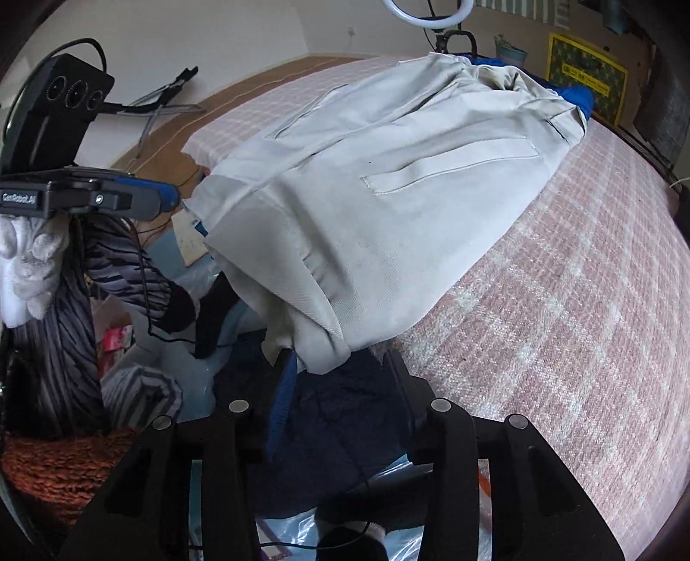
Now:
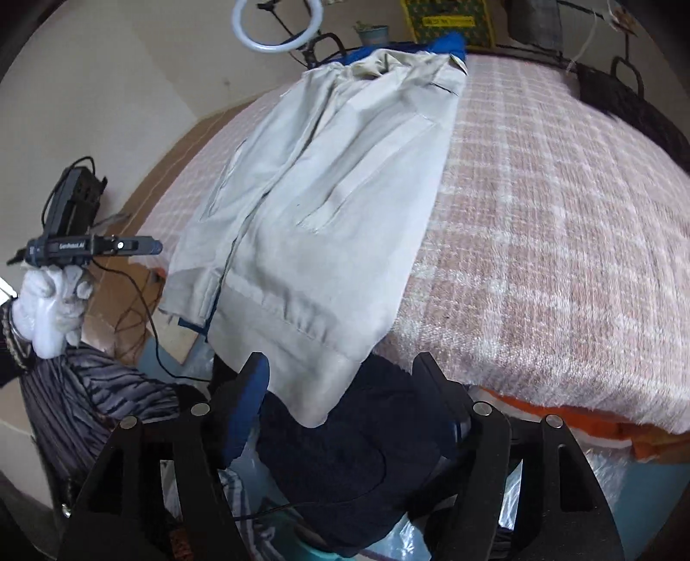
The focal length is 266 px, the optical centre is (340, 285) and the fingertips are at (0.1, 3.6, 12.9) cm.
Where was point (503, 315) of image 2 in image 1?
[518, 387]
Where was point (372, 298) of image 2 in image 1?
[403, 292]
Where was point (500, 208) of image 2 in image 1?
[565, 277]
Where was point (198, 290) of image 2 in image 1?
[228, 203]
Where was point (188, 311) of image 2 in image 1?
[209, 220]
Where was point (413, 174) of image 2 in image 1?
[501, 190]
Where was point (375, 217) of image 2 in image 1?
[446, 211]
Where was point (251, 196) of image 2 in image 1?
[327, 136]
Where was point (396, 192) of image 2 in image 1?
[478, 198]
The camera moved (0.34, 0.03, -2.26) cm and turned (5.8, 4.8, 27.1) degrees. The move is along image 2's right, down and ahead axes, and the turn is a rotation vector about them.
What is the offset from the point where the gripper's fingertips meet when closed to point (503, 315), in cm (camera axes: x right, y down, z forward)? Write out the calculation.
Match in image 1: (518, 387)
Lens distortion: too large to triangulate
Depth by eye ≈ 13.6 cm
Right of the camera ≈ 9.7 cm
Down from the camera ≈ 1.7 cm
Offset = (right, down, depth) − fingertips = (9.7, 1.7, 13.6) − (0.1, 3.6, 12.9) = (9.6, -1.9, 0.7) cm
Between the fingers? no
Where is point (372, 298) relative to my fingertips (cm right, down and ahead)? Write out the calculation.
Match in image 1: (403, 292)
Lens distortion: small
With the camera's turn undone = (403, 292) rotated by (-5.8, -4.8, -27.1) degrees = (383, 294)
Parallax in x = 383 − 372 = 11 px
Pixels from centre = 383 − 340 = 43 px
Depth = (focal length × move right − pixels from centre × move ahead) ÷ parallax = (266 × 0.34 − 43 × (-2.26)) ÷ 11 = (90.44 − (-97.18)) ÷ 11 = 187.62 ÷ 11 = 17.1 cm
Right of the camera = (x − centre x) × depth ÷ focal length = (372 − 340) × 17.1 ÷ 266 = 2.1 cm
Down from the camera = (y − centre y) × depth ÷ focal length = (298 − 285) × 17.1 ÷ 266 = 0.8 cm
Offset = (right, down, depth) − fingertips = (2.1, 0.8, 17.1) − (0.1, 3.6, 12.9) = (2.0, -2.8, 4.2) cm
Between the fingers? no
